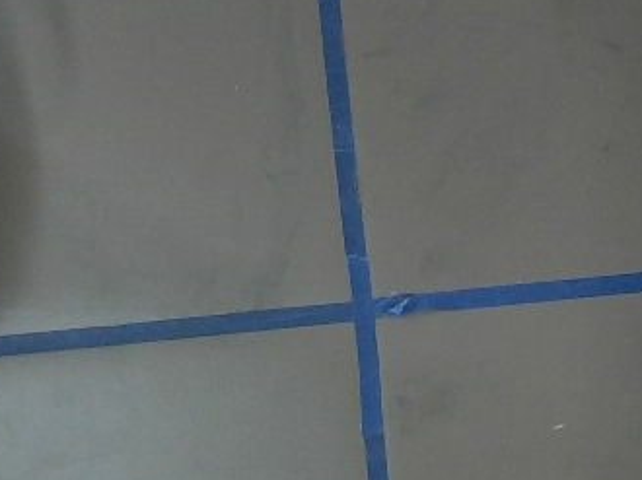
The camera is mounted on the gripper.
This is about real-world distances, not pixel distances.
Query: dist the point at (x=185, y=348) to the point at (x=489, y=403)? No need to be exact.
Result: 150 millimeters
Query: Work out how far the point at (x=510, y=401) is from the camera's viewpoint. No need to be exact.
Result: 438 millimeters
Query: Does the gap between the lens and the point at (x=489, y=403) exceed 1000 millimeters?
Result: no
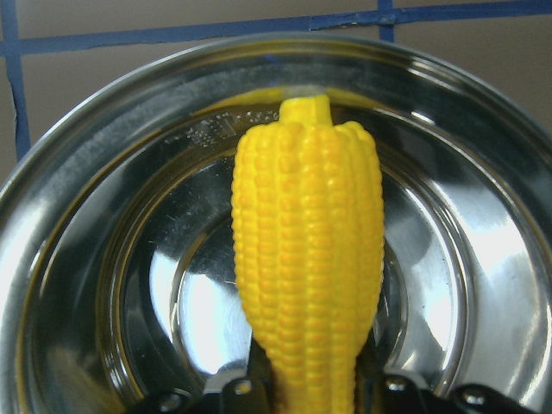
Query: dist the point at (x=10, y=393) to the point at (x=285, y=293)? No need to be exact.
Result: 108 millimeters
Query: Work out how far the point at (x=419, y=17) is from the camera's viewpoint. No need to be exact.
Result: 257 millimeters
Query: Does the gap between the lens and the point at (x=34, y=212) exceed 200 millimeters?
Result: no
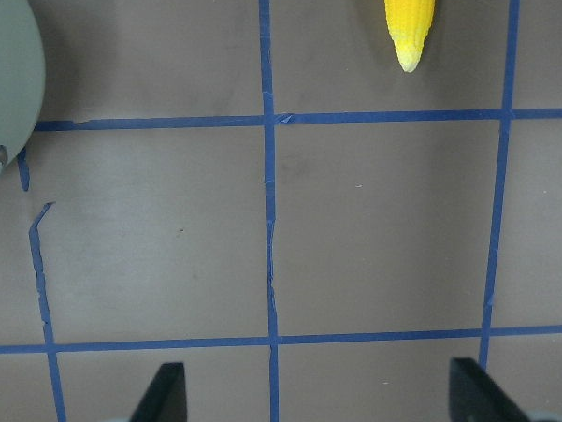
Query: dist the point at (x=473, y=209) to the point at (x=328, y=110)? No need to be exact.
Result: 185 millimeters
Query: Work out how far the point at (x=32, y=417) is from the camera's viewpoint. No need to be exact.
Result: 502 millimeters
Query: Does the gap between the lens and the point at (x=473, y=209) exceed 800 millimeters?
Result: no
